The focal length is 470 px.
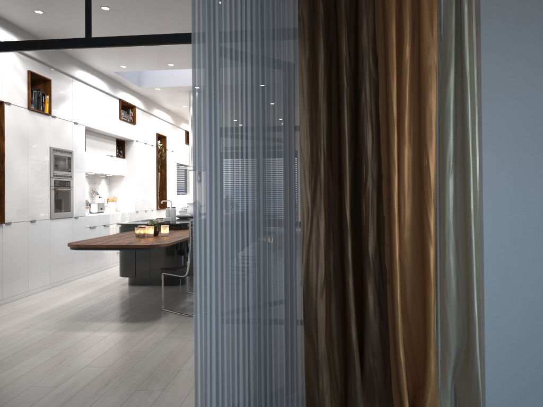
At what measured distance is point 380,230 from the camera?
2.16 metres

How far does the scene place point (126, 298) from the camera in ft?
19.0

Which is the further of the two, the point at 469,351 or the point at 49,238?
the point at 49,238

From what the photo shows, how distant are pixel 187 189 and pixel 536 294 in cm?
1180

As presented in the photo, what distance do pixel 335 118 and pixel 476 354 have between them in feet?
3.98

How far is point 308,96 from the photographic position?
83.8 inches

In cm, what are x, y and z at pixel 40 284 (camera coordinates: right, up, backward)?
(-307, -124, -625)

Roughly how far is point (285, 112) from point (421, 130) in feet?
2.10

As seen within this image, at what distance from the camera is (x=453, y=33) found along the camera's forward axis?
7.03 ft

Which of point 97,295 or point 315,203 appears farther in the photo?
point 97,295

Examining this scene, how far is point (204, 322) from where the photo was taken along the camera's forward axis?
7.54ft

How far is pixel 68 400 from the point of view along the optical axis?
114 inches

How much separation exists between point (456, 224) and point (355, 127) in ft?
2.10

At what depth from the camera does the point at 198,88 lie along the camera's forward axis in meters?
2.32

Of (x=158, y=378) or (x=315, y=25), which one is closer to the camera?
(x=315, y=25)

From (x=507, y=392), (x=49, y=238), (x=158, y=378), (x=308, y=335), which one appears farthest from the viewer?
(x=49, y=238)

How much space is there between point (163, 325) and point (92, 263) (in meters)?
3.61

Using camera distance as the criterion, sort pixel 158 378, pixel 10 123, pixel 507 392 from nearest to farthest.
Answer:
pixel 507 392 < pixel 158 378 < pixel 10 123

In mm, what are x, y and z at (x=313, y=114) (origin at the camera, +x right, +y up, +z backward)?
(188, 345, -2122)

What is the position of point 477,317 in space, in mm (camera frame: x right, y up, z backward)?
(901, -554, -2056)

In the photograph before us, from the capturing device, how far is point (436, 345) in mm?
2167

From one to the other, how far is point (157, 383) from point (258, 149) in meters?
1.86

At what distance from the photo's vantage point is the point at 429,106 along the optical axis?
211 centimetres
